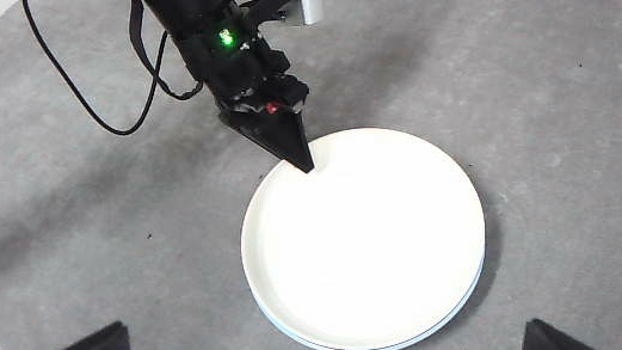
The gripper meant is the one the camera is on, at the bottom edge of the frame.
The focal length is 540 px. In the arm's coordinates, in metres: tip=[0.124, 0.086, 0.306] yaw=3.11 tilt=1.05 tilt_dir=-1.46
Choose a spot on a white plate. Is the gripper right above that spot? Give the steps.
White plate: pixel (365, 241)
Where the gripper would land: below the picture
Error right in the picture ≈ -0.029 m
Error up in the picture ≈ 0.214 m
Picture right, in the arm's axes = (cos(yaw), sin(yaw)) = (cos(3.11), sin(3.11)) = (-1.000, 0.032)
Picture up, in the arm's axes = (-sin(yaw), cos(yaw)) = (-0.032, -1.000)
Move = error right × picture right + error up × picture up = -0.029 × (-1.000, 0.032) + 0.214 × (-0.032, -1.000) = (0.022, -0.215) m
New position = tip + move = (0.124, 0.086) + (0.022, -0.215) = (0.146, -0.129) m
Distance to move = √(0.022² + (-0.215)²) = 0.216 m
Lined up (within 0.02 m)? 0.216 ≥ 0.02, so no
